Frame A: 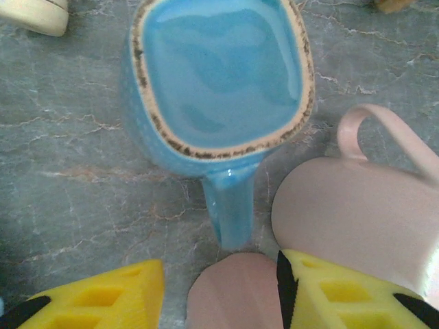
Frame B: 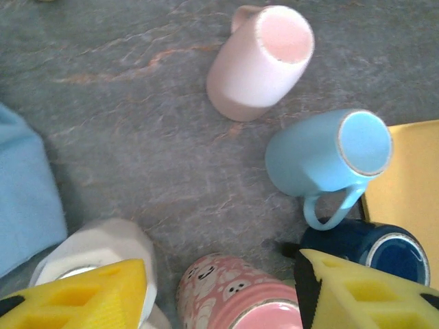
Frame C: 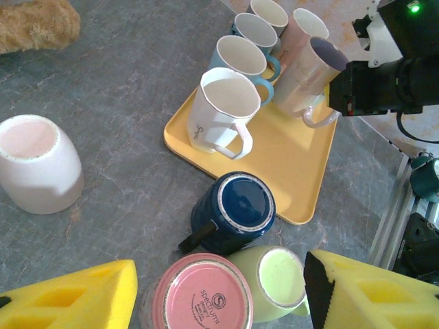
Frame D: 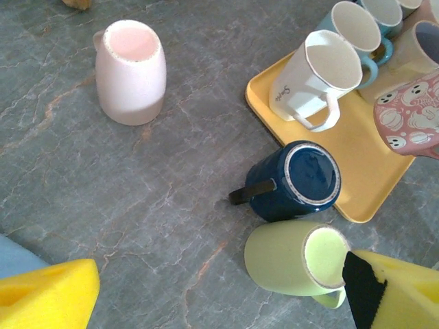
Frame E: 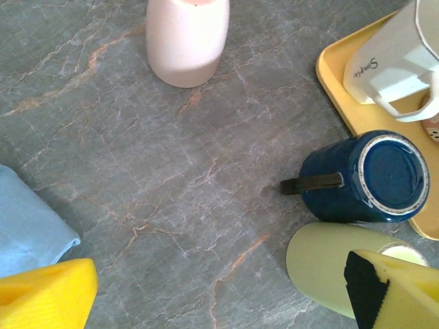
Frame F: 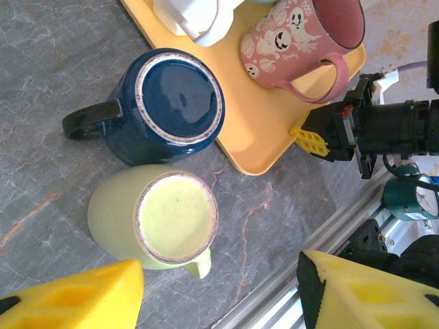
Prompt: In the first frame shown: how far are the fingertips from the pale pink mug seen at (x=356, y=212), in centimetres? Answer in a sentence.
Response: Measured from the fingertips, the pale pink mug seen at (x=356, y=212) is 6.8 centimetres away.

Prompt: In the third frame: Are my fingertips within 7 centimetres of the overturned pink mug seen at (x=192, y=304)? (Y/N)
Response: N

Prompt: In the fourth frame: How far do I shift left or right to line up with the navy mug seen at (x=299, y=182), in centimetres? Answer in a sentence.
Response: The left/right displacement of the navy mug seen at (x=299, y=182) relative to the tool tip is 8.5 centimetres to the right.

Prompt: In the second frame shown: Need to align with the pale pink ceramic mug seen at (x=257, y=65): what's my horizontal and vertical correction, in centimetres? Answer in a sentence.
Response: Along its own axes, the gripper should go toward the pale pink ceramic mug seen at (x=257, y=65) by 2.9 centimetres to the right and 5.0 centimetres up.

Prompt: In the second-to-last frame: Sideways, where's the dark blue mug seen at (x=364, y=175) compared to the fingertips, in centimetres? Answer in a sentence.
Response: The lateral move that lines the hand up with the dark blue mug seen at (x=364, y=175) is 12.1 centimetres to the right.

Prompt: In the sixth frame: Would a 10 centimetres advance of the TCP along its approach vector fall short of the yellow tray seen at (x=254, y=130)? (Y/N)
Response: Y

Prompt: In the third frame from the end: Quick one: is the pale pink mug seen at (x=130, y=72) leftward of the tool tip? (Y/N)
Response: Y

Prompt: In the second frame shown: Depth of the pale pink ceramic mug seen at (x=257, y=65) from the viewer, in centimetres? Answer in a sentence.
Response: The estimated depth of the pale pink ceramic mug seen at (x=257, y=65) from the camera is 21.3 centimetres.

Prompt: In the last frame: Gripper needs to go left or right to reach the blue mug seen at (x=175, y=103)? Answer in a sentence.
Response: To line up with the blue mug seen at (x=175, y=103), the gripper must shift left.

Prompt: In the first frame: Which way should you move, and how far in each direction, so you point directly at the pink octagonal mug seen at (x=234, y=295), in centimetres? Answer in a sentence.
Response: To point right at the pink octagonal mug seen at (x=234, y=295), I need to shift 0.8 centimetres to the right and 5.8 centimetres down.

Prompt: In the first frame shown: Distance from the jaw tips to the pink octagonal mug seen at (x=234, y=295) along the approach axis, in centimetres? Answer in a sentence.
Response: The fingertips would draw level with the pink octagonal mug seen at (x=234, y=295) after a forward move of 3.3 centimetres.

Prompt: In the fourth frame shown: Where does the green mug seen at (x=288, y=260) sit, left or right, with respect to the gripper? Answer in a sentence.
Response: Measured against the claw, the green mug seen at (x=288, y=260) lies right.

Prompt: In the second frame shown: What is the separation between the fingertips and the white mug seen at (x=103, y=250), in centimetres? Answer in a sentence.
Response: The separation between the fingertips and the white mug seen at (x=103, y=250) measures 8.9 centimetres.

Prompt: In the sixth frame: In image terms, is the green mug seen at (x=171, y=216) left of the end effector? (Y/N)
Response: Y

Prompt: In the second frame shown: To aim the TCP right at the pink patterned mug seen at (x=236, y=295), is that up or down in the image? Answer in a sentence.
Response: Going by the hand-eye camera, the hand must shift toward the pink patterned mug seen at (x=236, y=295) down.

